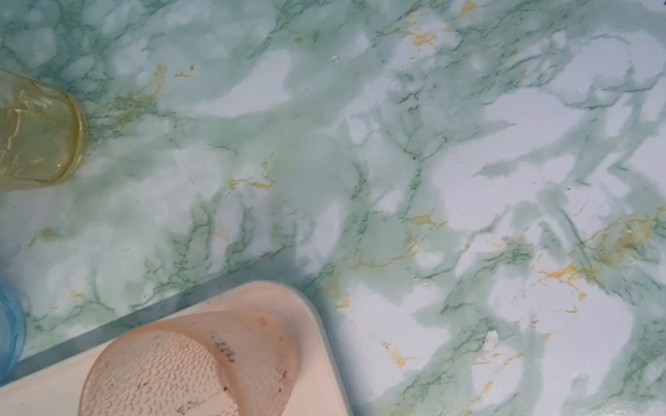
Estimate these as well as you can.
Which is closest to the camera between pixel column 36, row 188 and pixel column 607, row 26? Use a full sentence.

Between pixel column 36, row 188 and pixel column 607, row 26, the one that comes first in depth is pixel column 607, row 26.

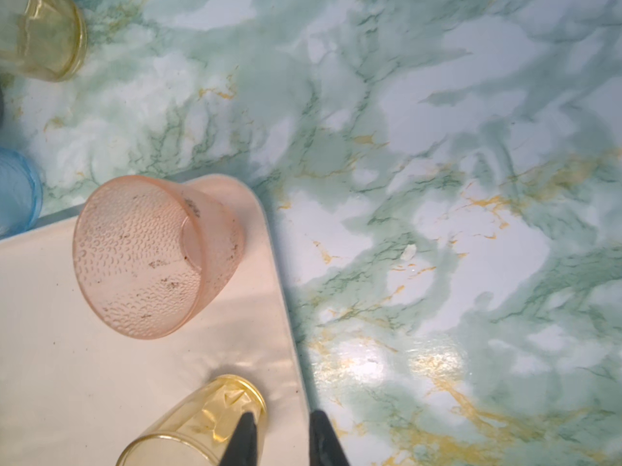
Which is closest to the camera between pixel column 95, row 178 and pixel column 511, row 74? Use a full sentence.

Between pixel column 95, row 178 and pixel column 511, row 74, the one that comes first in depth is pixel column 511, row 74.

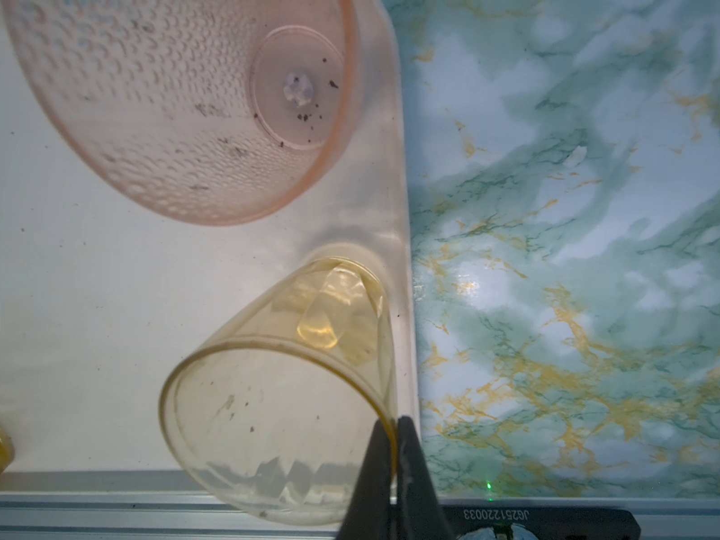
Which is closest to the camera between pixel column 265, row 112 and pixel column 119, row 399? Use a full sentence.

Between pixel column 265, row 112 and pixel column 119, row 399, the one that comes first in depth is pixel column 265, row 112.

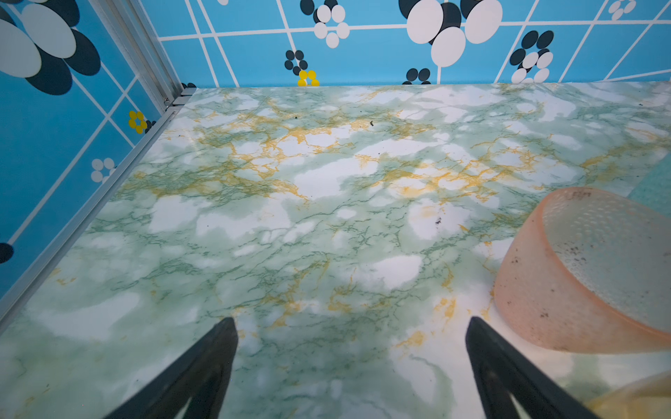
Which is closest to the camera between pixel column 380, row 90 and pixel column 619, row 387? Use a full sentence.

Between pixel column 380, row 90 and pixel column 619, row 387, the one that comes first in depth is pixel column 619, row 387.

